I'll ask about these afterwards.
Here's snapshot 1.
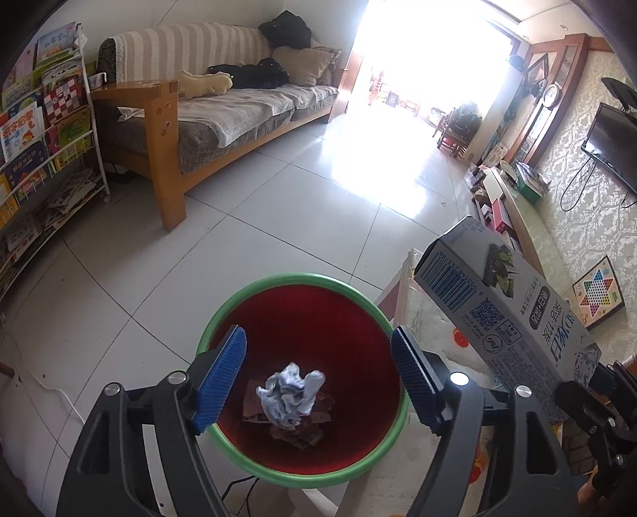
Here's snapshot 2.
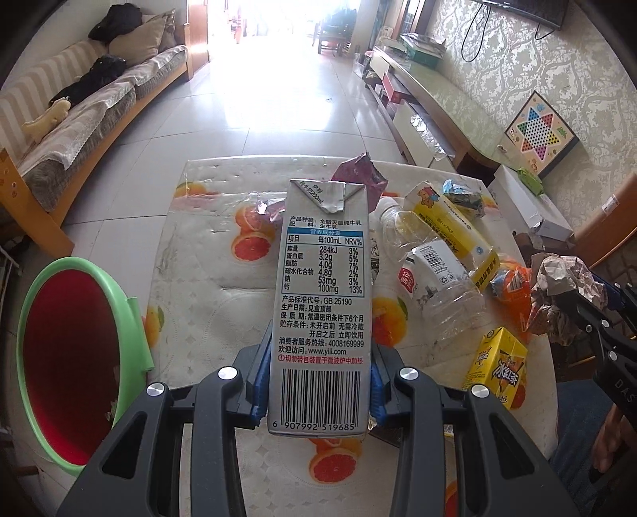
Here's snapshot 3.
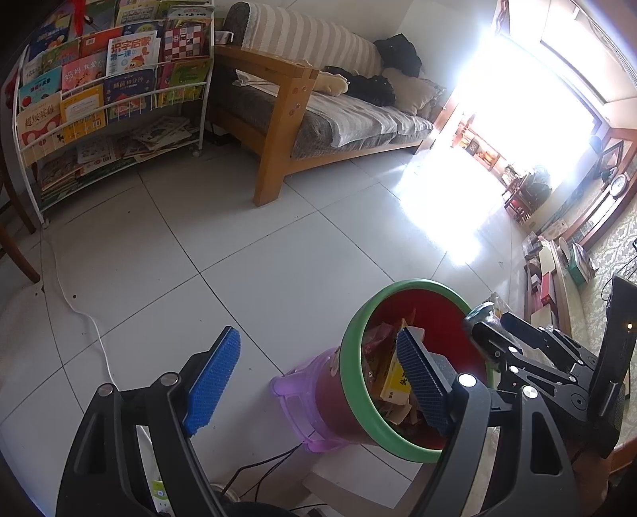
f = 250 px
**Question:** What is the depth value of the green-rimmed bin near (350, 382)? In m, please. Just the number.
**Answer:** 0.227

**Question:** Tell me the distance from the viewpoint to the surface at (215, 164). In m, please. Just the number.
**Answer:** 1.049

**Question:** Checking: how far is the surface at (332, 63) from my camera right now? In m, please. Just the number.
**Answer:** 1.165

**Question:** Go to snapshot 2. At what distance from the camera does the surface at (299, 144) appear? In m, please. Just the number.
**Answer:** 1.055

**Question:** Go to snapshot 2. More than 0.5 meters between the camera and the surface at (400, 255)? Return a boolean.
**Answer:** False

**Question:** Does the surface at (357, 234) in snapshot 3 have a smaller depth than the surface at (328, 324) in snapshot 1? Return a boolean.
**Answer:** False

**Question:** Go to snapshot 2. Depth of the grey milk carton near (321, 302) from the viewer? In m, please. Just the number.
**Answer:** 0.091

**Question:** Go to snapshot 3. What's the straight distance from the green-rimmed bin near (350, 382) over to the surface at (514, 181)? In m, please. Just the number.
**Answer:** 3.987

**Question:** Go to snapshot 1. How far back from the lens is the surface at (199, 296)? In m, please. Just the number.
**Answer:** 0.742

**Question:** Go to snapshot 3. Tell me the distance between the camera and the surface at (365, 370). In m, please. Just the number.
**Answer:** 0.311

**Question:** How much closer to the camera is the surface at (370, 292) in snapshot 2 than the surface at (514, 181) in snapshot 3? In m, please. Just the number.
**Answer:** 2.517

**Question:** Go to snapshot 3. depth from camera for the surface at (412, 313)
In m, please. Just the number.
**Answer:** 0.359

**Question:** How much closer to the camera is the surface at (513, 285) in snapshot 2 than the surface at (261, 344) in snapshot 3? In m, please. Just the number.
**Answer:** 0.448

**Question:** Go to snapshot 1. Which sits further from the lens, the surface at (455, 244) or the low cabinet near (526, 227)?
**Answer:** low cabinet near (526, 227)

